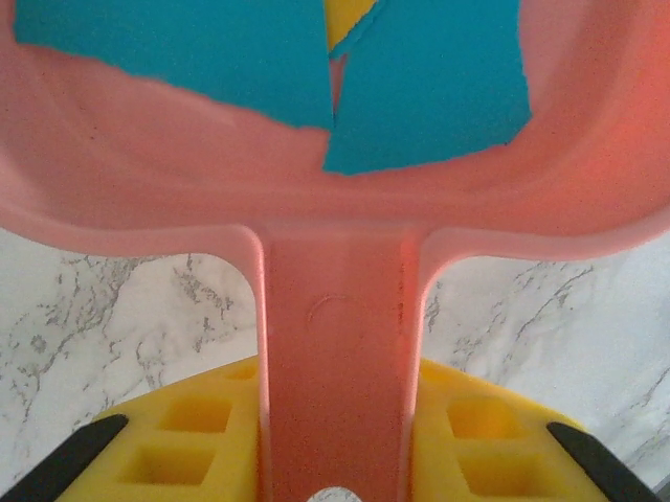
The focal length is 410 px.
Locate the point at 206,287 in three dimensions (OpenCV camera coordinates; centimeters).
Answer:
(-3.5, 1.0, 11.3)

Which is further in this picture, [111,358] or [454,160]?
[111,358]

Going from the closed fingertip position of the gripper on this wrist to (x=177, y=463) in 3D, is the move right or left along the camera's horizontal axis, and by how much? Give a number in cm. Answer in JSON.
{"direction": "left", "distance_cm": 2.4}

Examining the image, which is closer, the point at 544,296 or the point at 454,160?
the point at 454,160

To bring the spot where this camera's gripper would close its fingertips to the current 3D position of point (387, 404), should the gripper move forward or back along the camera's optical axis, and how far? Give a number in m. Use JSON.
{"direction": "back", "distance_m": 0.027}

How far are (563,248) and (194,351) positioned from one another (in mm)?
101

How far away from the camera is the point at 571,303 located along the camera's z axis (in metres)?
0.127

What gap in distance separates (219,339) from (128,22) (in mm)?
82

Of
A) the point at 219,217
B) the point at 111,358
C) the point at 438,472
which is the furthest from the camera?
the point at 111,358

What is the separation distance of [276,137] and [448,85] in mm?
39

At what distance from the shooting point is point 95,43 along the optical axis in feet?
0.271

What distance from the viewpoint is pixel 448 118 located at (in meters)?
0.090

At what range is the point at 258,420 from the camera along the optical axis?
0.229ft

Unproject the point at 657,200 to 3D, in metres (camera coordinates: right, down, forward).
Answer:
(0.051, -0.008, 0.063)

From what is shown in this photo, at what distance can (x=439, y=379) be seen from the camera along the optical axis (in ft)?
0.267

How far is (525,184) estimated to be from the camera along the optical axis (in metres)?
0.088

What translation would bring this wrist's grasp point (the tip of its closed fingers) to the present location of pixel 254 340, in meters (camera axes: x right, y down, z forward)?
(-0.024, -0.003, 0.026)

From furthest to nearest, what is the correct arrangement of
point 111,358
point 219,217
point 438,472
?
point 111,358 > point 219,217 > point 438,472

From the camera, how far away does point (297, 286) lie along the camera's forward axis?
0.211 ft

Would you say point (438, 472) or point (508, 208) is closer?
point (438, 472)

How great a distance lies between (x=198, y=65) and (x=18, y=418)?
12.1cm

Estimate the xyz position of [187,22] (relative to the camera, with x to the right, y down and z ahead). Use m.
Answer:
(-0.030, -0.046, 0.082)

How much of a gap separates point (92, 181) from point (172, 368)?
0.219 ft

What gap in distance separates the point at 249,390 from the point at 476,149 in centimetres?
7.0

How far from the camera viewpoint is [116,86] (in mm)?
86

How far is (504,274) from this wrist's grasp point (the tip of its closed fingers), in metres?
0.059

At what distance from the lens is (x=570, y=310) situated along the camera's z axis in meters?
0.128
